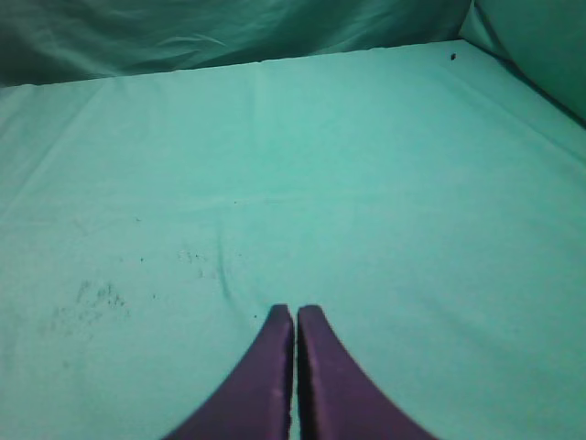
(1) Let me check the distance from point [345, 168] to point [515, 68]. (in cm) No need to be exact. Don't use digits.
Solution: Thirty centimetres
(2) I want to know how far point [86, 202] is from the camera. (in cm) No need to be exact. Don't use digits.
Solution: Forty-two centimetres
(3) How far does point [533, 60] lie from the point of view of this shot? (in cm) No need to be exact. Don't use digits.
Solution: Fifty-one centimetres
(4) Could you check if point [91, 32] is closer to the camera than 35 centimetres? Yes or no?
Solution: No
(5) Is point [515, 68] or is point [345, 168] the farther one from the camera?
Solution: Point [515, 68]
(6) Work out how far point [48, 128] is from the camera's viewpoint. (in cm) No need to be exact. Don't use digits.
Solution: Fifty-five centimetres
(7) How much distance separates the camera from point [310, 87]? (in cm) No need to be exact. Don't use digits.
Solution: Fifty-seven centimetres
